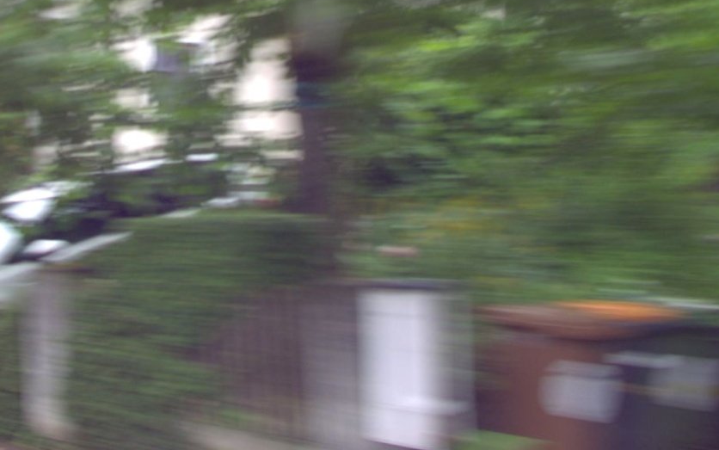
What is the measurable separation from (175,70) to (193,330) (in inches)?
50.6

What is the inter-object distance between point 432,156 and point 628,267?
1.66m

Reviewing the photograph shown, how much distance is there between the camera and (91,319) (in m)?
4.79

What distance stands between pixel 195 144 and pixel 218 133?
1.30 ft

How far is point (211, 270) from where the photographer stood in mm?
4306

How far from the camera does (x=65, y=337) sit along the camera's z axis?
5001 mm

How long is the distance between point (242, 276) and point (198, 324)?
374mm

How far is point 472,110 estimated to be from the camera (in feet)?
27.2

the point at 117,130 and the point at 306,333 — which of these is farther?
the point at 117,130

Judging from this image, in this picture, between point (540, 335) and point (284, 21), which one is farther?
point (540, 335)

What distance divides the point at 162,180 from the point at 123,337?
206 cm

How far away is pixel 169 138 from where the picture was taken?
7546 millimetres

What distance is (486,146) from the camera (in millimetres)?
9348

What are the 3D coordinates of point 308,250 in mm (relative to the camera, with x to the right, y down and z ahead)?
(-271, 128, 4487)

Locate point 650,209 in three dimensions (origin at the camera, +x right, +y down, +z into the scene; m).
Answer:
(2.31, -0.12, 7.78)

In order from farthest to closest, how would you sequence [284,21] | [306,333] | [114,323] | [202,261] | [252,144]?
[252,144], [114,323], [202,261], [306,333], [284,21]

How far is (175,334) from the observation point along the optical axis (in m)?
4.41

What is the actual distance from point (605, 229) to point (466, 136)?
2.23 m

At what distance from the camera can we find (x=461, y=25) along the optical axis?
3.98m

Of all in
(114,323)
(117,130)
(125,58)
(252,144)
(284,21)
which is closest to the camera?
(284,21)

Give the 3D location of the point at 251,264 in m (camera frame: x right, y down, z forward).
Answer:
(-0.53, 0.19, 4.19)

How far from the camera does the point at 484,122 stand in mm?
9694

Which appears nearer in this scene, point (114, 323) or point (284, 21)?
point (284, 21)
